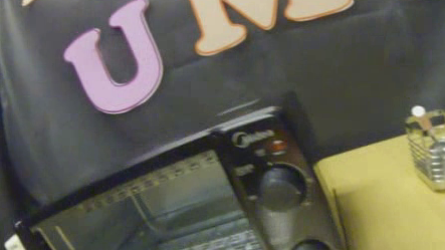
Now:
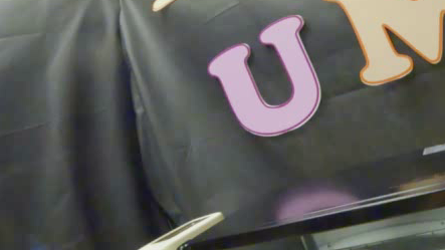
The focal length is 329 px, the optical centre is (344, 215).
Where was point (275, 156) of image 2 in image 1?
[125, 131]
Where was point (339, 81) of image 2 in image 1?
[178, 55]
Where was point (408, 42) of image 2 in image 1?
[242, 12]
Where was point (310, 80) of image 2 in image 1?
[153, 56]
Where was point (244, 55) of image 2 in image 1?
[95, 39]
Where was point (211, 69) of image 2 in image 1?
[66, 56]
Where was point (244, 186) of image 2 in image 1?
[99, 164]
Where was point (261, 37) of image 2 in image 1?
[110, 21]
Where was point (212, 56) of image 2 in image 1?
[67, 43]
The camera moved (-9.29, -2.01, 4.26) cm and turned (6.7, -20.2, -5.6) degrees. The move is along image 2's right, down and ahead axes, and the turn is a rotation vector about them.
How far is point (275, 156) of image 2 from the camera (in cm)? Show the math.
Match in image 1: (125, 131)
Lens distortion: too large to triangulate
Depth ≈ 78.7 cm
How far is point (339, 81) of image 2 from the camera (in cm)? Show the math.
Match in image 1: (178, 55)
Lens distortion: too large to triangulate
Depth ≈ 66.0 cm
